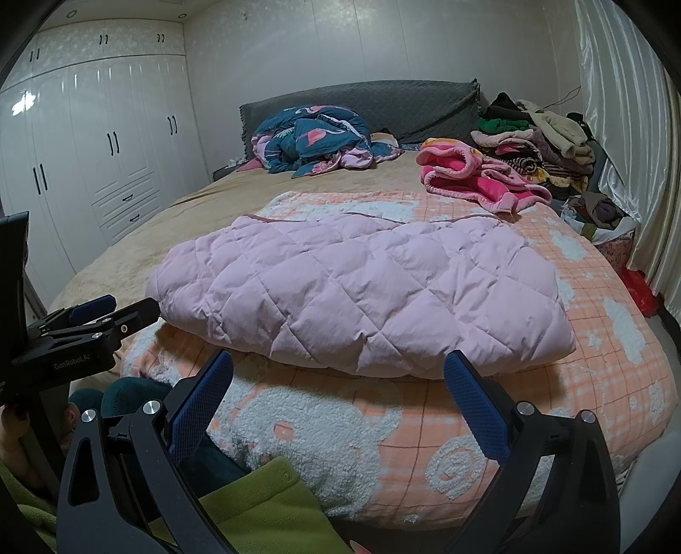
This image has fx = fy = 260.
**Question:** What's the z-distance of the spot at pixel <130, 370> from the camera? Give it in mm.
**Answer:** 307

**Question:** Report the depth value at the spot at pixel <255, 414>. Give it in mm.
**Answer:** 266

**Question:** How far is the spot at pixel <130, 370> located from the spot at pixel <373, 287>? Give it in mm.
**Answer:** 405

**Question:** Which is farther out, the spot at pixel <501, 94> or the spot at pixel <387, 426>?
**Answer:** spot at pixel <501, 94>

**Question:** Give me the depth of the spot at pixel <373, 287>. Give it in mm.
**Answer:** 266

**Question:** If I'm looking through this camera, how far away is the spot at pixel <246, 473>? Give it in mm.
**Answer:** 233

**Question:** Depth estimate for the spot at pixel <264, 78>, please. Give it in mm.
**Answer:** 1928

